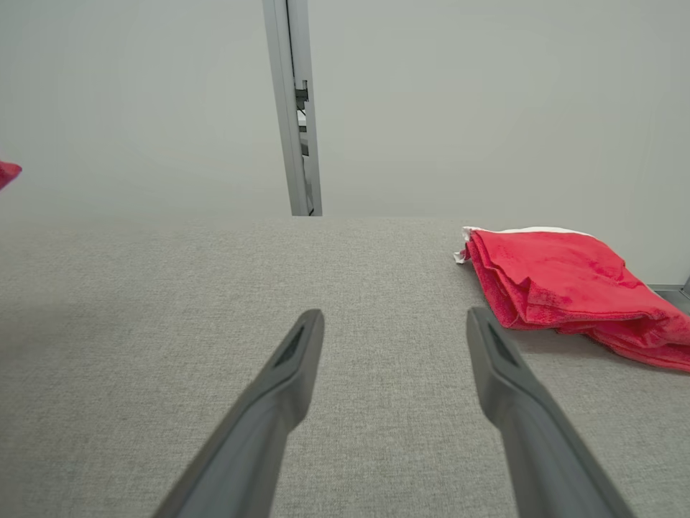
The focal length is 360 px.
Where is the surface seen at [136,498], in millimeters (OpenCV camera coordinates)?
(-100, 115, 177)

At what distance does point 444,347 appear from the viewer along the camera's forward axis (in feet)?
0.801

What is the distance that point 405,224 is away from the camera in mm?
393

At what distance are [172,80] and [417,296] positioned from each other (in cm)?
46.2

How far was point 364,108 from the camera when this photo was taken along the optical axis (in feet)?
1.735

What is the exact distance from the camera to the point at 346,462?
185mm

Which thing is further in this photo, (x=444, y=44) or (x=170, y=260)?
(x=444, y=44)

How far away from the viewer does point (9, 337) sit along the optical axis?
10.48 inches

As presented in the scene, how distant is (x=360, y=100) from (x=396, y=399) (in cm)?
44.8

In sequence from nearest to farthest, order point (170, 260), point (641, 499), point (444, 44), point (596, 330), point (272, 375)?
point (272, 375) < point (641, 499) < point (596, 330) < point (170, 260) < point (444, 44)

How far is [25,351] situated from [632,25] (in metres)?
0.784

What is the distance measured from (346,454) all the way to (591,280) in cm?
22.0

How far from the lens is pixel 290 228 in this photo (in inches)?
14.95

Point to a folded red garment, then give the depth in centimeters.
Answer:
(577, 295), 22.2 centimeters

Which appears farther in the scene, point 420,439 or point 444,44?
point 444,44

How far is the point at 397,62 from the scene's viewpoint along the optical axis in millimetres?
495

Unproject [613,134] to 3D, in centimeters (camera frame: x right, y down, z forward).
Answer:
(45.8, -21.4, 54.3)

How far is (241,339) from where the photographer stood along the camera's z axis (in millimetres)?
252
